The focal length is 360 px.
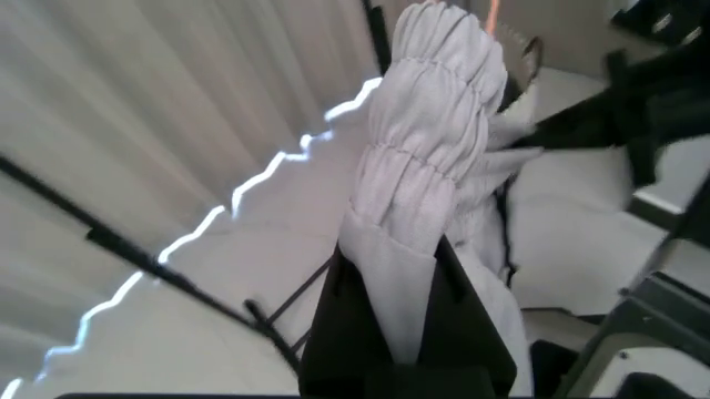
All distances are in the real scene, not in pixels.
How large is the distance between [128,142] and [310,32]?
0.79 m

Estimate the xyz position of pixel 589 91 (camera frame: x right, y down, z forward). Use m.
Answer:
(0.972, -0.448, 1.458)

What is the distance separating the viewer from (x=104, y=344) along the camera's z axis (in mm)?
1346

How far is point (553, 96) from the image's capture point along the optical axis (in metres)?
1.48

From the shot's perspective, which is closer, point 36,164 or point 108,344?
point 36,164

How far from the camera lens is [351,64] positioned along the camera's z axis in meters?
1.66

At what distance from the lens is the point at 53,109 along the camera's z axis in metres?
1.01

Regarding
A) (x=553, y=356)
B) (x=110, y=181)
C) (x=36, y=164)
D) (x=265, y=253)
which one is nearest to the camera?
(x=553, y=356)

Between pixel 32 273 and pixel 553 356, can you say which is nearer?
pixel 553 356

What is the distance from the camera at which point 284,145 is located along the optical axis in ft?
5.31

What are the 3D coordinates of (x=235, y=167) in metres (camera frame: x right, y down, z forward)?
(-0.497, -0.140, 1.536)

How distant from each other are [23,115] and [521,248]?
151.1 centimetres

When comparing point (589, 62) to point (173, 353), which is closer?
point (173, 353)

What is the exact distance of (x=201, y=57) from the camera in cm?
120.6

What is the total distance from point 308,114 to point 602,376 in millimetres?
1448

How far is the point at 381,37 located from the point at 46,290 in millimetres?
1398

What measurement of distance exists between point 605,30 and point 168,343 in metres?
2.01

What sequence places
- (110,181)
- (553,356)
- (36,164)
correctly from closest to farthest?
1. (553,356)
2. (36,164)
3. (110,181)

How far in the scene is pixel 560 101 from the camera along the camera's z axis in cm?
146.2

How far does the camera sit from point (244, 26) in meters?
1.24

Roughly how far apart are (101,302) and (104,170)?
585 mm

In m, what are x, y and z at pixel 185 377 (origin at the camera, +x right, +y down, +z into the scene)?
(-0.562, 0.598, 1.204)

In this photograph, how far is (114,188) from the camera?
4.042 feet
